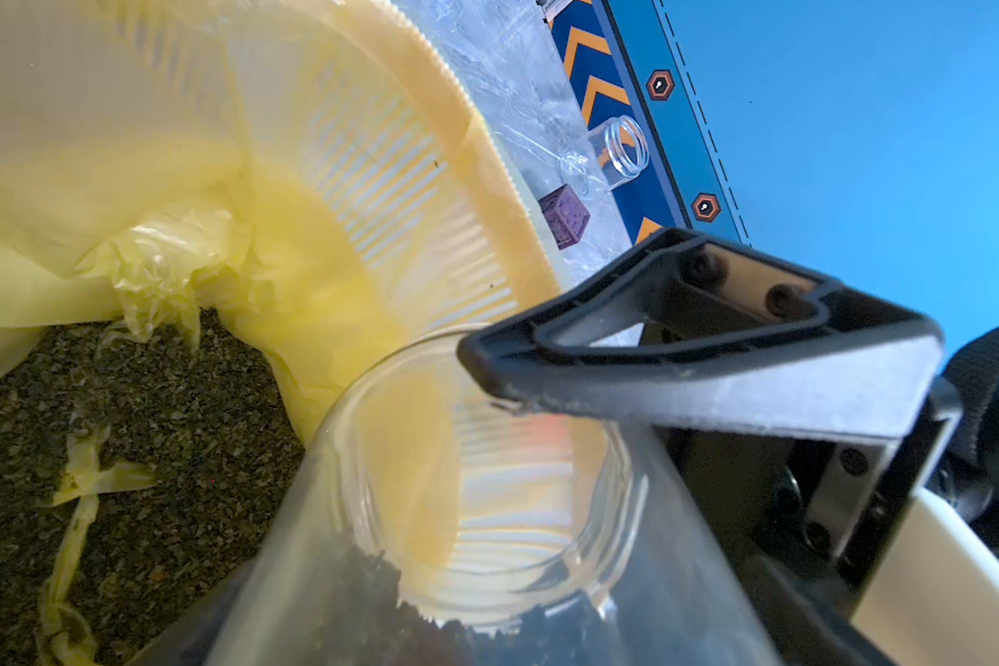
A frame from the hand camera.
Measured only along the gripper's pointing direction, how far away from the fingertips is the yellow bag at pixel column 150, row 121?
That'd be 4.8 inches.
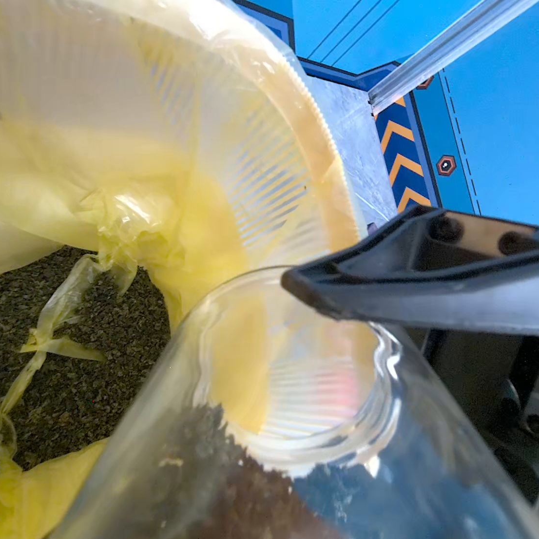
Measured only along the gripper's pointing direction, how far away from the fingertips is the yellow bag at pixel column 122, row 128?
That'd be 5.5 inches.
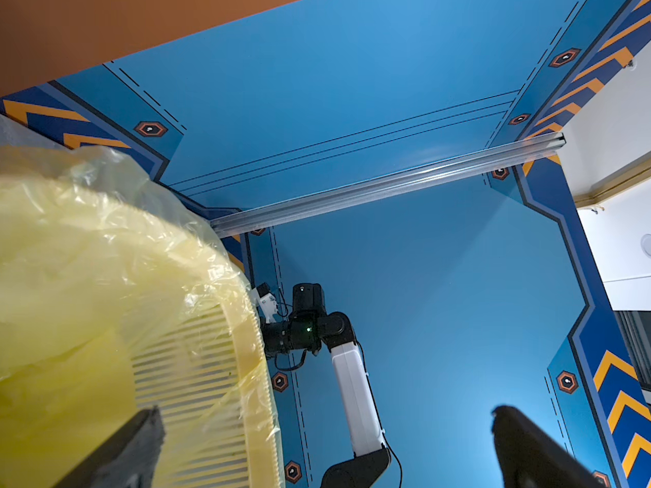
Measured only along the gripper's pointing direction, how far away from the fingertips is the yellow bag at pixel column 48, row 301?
That'd be 2.6 inches.
